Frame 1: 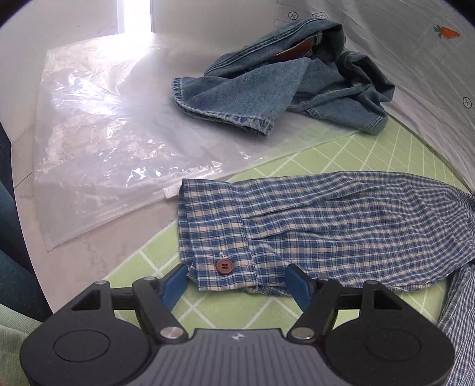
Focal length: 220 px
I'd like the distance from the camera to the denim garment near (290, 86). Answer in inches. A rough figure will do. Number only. 10
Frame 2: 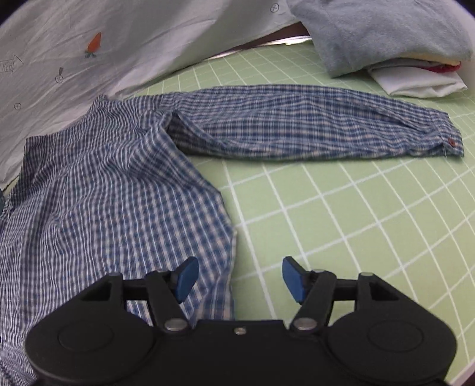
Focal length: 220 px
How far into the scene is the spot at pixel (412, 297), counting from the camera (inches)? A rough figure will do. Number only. 5
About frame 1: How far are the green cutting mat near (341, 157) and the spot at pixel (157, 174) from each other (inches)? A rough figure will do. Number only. 9
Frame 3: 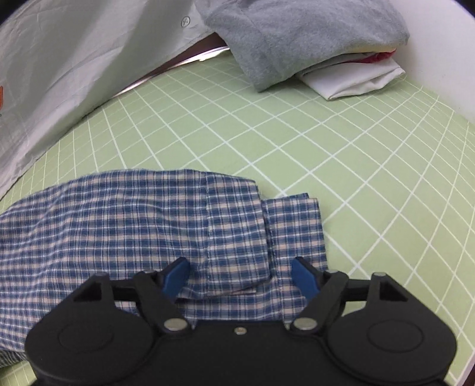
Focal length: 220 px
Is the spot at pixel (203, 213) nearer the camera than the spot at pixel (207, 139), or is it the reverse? spot at pixel (203, 213)
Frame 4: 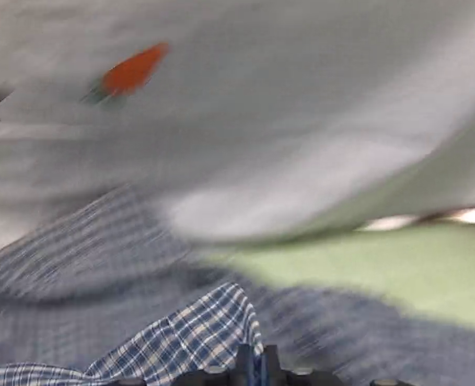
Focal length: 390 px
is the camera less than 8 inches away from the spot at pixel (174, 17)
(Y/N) N
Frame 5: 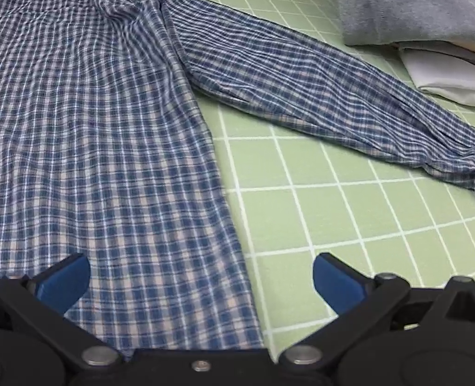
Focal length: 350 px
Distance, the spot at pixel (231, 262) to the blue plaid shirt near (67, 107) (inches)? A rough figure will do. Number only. 7
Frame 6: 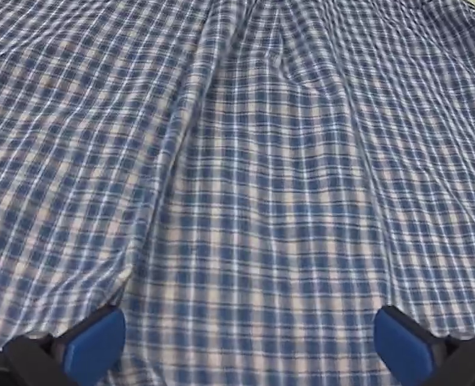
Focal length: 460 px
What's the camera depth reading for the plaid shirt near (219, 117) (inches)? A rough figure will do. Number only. 9
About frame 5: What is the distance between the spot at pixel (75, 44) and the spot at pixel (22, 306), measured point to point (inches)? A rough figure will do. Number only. 12
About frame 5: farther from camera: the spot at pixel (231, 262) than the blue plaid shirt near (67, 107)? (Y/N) N
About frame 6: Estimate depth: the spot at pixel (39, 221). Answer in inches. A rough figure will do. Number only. 7
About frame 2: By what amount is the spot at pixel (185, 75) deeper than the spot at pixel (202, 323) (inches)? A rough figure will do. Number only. 14
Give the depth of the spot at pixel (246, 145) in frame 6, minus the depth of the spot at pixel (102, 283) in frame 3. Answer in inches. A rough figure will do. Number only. 6
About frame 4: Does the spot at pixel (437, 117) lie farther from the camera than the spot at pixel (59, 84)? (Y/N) Y
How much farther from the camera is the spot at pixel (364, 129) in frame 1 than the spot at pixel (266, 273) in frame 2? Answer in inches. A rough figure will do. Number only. 6
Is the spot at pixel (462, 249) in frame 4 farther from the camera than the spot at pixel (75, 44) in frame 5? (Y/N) Y
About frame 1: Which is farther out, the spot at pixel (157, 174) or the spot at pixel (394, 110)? spot at pixel (394, 110)
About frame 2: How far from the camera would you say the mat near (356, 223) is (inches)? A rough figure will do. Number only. 7
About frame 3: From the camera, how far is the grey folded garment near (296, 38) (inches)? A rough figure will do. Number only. 9
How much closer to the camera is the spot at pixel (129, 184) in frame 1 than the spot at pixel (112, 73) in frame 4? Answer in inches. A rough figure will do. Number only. 5
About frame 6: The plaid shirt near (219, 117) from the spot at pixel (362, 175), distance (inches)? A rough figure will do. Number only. 3
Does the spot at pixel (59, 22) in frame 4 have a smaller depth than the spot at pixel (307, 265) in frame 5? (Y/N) N
